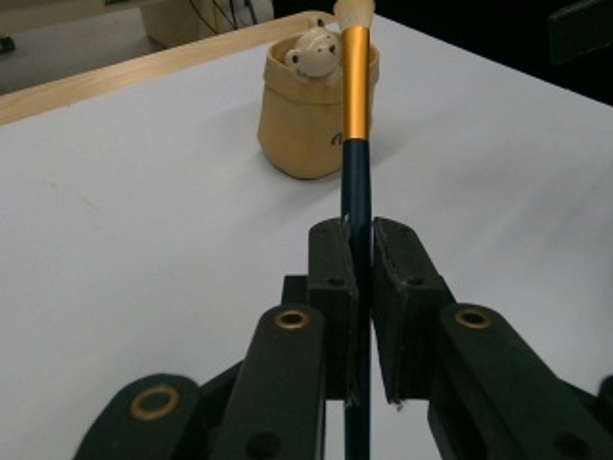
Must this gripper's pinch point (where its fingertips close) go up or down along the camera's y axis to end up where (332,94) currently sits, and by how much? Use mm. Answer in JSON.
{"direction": "up", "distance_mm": 91}

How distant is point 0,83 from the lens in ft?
5.037

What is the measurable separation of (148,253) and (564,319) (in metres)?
0.240

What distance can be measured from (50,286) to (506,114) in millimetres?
387

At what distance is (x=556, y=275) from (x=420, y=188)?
4.10 inches

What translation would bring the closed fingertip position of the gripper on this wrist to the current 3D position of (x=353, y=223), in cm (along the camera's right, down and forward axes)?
(-0.2, -0.9, -1.9)

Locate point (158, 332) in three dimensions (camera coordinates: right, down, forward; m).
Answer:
(-0.075, 0.052, 0.213)

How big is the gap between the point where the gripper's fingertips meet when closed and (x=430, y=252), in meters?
0.159

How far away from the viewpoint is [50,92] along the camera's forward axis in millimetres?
409

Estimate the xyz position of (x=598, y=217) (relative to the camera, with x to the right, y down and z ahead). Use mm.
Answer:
(205, -9, 285)

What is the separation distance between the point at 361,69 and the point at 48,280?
21.5 cm

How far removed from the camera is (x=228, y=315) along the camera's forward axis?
0.726 ft

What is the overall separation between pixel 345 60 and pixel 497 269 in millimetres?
192

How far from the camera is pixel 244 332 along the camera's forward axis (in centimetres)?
21.4

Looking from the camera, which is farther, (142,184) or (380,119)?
(380,119)

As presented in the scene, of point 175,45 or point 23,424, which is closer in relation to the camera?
point 23,424

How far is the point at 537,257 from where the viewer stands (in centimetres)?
25.7

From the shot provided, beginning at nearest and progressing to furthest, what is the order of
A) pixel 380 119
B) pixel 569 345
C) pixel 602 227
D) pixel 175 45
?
pixel 569 345, pixel 602 227, pixel 380 119, pixel 175 45

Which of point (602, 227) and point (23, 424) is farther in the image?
point (602, 227)

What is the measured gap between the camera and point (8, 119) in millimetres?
374

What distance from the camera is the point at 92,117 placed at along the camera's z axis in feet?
1.144

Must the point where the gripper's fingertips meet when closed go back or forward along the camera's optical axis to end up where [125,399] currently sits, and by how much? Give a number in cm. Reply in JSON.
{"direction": "back", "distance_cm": 5.5}

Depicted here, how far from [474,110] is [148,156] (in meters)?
0.289

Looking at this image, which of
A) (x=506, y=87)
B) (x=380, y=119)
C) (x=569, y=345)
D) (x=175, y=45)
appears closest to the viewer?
(x=569, y=345)

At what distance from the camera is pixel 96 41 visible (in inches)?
71.74

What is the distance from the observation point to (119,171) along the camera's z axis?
0.301 m

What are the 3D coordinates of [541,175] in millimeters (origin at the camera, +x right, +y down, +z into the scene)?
(182, -42, 316)
